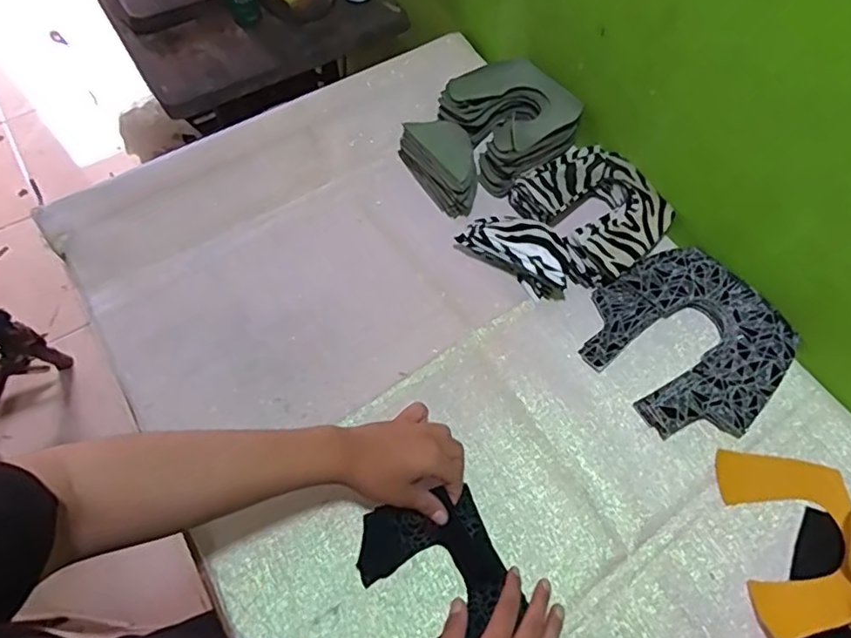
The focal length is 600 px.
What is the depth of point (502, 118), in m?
0.736
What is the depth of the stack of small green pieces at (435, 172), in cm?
73.1
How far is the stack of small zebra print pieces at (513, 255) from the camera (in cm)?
67.4
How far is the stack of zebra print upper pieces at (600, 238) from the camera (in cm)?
70.3
